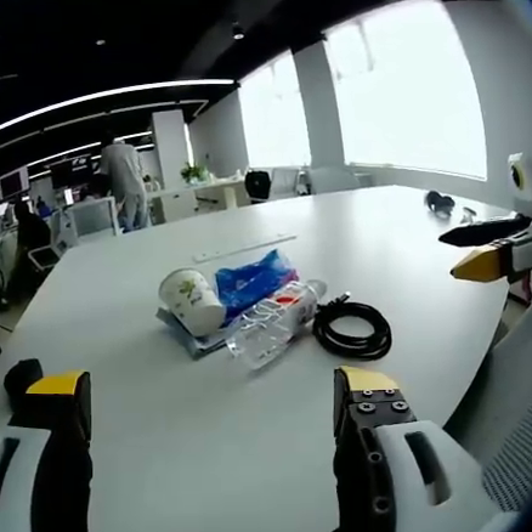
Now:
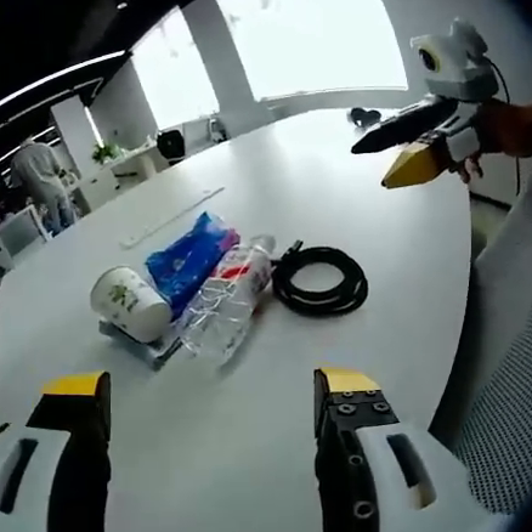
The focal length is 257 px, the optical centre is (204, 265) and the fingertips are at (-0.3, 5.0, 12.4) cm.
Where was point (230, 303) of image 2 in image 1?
[274, 325]
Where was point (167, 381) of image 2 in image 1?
[204, 371]
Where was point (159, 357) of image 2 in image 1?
[202, 349]
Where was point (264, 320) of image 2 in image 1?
[297, 347]
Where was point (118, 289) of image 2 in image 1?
[187, 284]
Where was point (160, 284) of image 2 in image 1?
[221, 295]
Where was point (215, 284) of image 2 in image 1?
[269, 304]
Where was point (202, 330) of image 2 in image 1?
[245, 338]
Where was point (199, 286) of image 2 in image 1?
[255, 302]
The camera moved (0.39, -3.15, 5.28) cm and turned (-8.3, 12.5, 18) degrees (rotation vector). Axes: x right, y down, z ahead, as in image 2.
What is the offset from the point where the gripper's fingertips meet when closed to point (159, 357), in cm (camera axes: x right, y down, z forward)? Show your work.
Same point in image 1: (202, 349)
Lens distortion: small
With the camera's turn undone = (202, 349) rotated by (8.3, -12.5, -18) degrees = (167, 316)
Shift in y = 316 − 357 = -41 px
Pixels from centre = 316 − 265 = 51 px
Depth = (focal length × move down − pixels from centre × move ahead) / shift = (257 × (-3.15) − 51 × 5.28) / (-41) = (-809.55 − 269.28) / (-41) = -1078.83 / (-41) = 26.3 cm
Right of the camera ≈ -4.9 cm
Down from the camera ≈ 10.0 cm
From the fingertips = (right, down, depth) − fingertips = (-4.9, 10.0, 26.3) − (-0.3, 5.0, 12.4) = (-4.6, 5.0, 13.9) cm
Would closing now pinch that exact spot? no
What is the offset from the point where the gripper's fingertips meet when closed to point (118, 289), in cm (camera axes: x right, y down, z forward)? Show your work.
Same point in image 1: (187, 284)
Lens distortion: small
With the camera's turn undone = (187, 284) rotated by (8.3, -12.5, -18) degrees = (131, 261)
Shift in y = 261 − 289 = -28 px
Pixels from centre = 261 − 265 = -4 px
Depth = (focal length × move down − pixels from centre × move ahead) / shift = (257 × (-3.15) − (-4) × 5.28) / (-28) = (-809.55 − (-21.12)) / (-28) = -788.43 / (-28) = 28.2 cm
Right of the camera ≈ -9.9 cm
Down from the camera ≈ 2.8 cm
From the fingertips = (right, down, depth) − fingertips = (-9.9, 2.8, 28.2) − (-0.3, 5.0, 12.4) = (-9.6, -2.2, 15.8) cm
Would closing now pinch that exact spot? no
